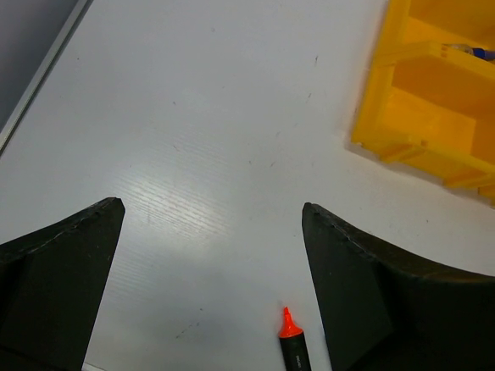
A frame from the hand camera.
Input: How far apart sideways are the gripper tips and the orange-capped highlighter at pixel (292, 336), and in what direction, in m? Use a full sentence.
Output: The lateral move that lines the hand up with the orange-capped highlighter at pixel (292, 336) is 0.078 m right.
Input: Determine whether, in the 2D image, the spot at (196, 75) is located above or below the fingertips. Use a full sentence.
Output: In the 2D image, the spot at (196, 75) is above the fingertips.
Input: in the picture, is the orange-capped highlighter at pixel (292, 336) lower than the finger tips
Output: Yes.
